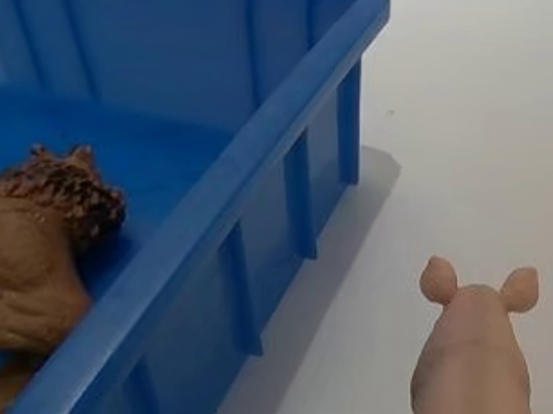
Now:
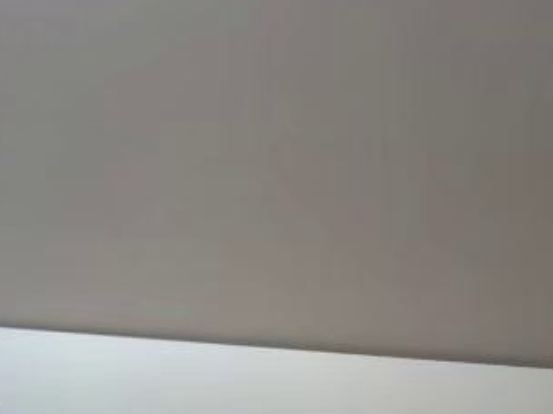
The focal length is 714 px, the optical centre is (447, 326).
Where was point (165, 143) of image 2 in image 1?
out of view
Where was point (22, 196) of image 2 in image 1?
out of view
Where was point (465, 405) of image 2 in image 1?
[531, 12]
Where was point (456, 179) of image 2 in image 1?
out of view
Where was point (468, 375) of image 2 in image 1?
out of view
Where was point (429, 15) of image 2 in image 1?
out of view
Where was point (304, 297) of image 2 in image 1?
out of view
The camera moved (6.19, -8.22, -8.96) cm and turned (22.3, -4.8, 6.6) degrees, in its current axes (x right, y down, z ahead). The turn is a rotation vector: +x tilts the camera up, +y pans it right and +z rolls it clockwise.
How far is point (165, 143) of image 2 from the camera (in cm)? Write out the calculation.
Match in image 1: out of view, so can't triangulate
Estimated depth ≈ 60.9 cm
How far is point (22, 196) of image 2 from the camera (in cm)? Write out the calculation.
Match in image 1: out of view, so can't triangulate
Estimated depth ≈ 66.5 cm
